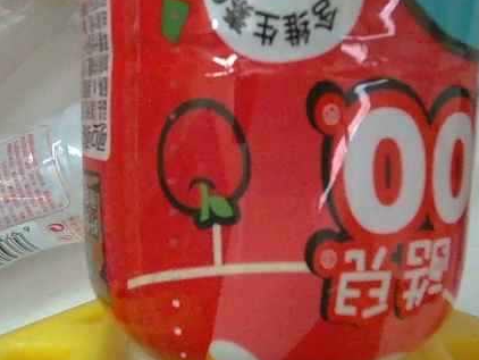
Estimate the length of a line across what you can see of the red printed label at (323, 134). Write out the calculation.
True size ≈ 6.1 cm
Endpoints: (83, 134), (475, 134)
Apparent size = 475 - 83 = 392 px
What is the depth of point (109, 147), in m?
0.066
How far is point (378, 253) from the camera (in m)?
0.061
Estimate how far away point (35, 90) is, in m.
0.227
